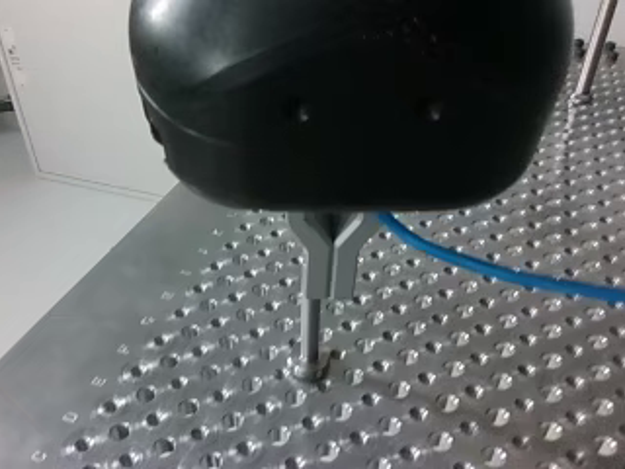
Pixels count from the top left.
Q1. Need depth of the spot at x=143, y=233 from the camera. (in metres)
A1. 0.344 metres

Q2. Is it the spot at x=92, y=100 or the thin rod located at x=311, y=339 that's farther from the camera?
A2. the spot at x=92, y=100

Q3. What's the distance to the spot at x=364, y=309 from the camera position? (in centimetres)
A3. 29.7 centimetres

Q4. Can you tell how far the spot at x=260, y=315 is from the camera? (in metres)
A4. 0.291 metres

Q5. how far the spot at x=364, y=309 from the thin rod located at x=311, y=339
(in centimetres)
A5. 5.3 centimetres

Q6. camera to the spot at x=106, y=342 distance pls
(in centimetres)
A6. 27.2 centimetres

